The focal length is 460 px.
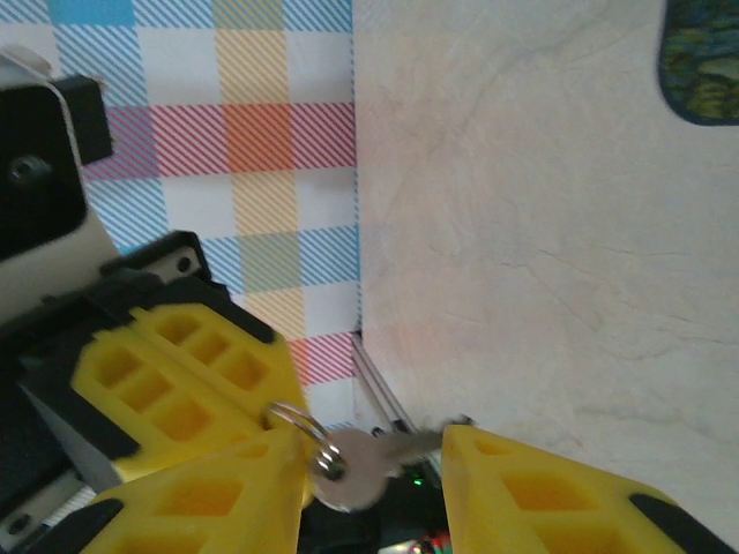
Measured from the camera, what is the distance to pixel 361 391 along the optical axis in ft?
2.35

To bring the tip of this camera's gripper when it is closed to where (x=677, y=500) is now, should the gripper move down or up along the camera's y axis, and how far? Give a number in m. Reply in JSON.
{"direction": "down", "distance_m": 0.059}

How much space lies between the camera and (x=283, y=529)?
0.07m

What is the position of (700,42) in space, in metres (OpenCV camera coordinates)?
(0.064, -0.045, 0.086)

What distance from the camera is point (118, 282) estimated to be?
0.449 ft

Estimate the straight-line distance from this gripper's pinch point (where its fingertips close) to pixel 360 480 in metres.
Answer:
0.007

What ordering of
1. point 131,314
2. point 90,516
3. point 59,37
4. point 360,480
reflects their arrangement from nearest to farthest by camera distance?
1. point 90,516
2. point 360,480
3. point 131,314
4. point 59,37

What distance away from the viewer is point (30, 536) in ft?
0.44

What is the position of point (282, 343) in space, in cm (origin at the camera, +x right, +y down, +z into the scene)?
(-2.2, 1.8, 12.4)

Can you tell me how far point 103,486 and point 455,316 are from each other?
0.964 feet

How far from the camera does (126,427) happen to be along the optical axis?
9.8 cm

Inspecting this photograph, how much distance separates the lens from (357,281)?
28.17 inches

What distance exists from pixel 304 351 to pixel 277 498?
2.189 ft

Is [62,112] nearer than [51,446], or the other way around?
[62,112]

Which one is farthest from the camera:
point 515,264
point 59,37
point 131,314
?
point 59,37

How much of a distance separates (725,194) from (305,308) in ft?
1.95

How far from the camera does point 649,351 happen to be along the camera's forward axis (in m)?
0.20

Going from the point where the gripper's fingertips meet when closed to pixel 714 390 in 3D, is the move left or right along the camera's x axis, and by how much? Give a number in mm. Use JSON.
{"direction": "right", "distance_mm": 131}

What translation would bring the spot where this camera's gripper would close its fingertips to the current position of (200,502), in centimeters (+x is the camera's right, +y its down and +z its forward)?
(-2.8, 0.1, -2.0)

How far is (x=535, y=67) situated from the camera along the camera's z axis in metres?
0.24

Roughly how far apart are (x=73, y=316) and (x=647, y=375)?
22.1cm

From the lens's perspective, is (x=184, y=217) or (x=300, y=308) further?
(x=300, y=308)

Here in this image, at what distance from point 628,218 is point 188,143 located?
0.54 m

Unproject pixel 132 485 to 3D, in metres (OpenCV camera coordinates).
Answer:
(-0.035, 0.031, 0.068)

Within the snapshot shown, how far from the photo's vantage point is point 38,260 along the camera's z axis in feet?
0.42

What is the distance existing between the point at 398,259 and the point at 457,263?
5.28 inches

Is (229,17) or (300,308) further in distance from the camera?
(300,308)
